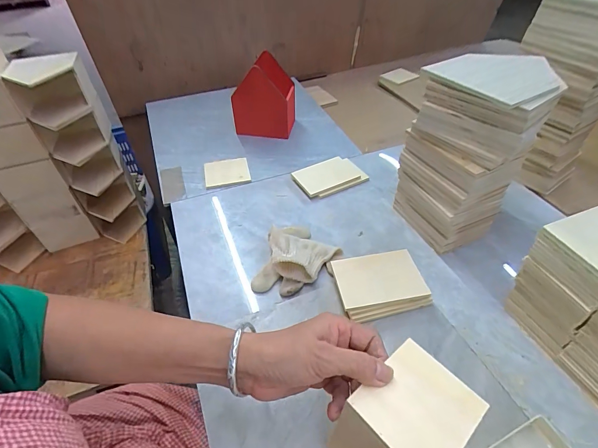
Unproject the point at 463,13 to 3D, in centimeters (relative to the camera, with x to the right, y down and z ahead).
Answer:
(63.5, -81.3, 130.2)

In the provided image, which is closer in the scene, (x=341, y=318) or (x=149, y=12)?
(x=341, y=318)

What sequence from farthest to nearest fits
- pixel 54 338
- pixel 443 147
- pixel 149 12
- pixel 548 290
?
1. pixel 149 12
2. pixel 443 147
3. pixel 548 290
4. pixel 54 338

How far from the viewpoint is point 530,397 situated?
1.192 feet

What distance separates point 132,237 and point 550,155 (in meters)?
0.93

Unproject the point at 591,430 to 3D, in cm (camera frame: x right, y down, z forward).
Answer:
(29.1, 20.6, 33.9)

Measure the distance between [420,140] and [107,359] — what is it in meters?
0.42

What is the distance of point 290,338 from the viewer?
0.27 m

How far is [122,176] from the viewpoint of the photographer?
82.2 cm

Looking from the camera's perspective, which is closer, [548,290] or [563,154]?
[548,290]

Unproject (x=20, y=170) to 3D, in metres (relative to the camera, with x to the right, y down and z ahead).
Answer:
(-0.577, -0.112, 0.699)

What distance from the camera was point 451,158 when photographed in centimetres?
41.8

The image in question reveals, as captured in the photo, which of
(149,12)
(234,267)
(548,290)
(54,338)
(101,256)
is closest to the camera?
(54,338)

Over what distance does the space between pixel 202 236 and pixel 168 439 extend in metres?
0.28

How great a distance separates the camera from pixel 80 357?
0.920 ft

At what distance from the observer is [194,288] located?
0.47m

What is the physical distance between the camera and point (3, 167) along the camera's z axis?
0.69 m

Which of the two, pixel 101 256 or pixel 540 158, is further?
pixel 101 256

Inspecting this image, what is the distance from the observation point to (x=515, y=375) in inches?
14.96

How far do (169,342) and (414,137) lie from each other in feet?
1.25

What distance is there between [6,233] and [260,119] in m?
0.64

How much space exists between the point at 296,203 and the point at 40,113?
52.4 centimetres

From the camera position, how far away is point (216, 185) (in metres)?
0.63
